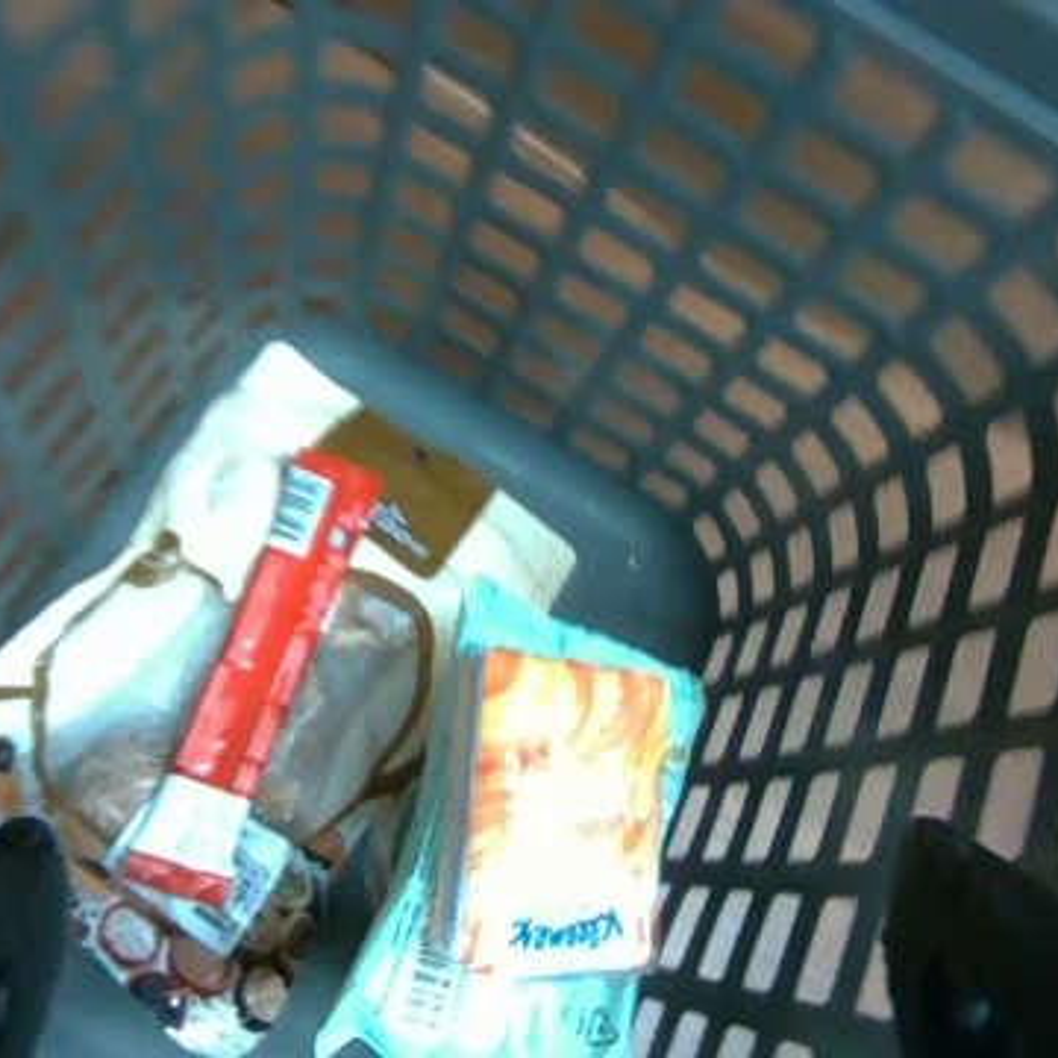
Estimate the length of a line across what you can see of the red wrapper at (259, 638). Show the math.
True size ≈ 15.8 cm
Edge pixels: (164, 892), (328, 458)
Size in pixels = √((328 − 164)² + (892 − 458)²) = 464 px
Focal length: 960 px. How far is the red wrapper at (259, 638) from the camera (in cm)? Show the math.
Depth = focal length × true size ÷ size in pixels = 960 × 15.8 ÷ 464 = 32.7 cm
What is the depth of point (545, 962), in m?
0.22
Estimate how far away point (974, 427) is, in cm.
27.8
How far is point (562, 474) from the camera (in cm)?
41.2
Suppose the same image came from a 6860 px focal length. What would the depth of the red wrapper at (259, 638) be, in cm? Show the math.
Depth = focal length × true size ÷ size in pixels = 6860 × 15.8 ÷ 464 = 233.6 cm
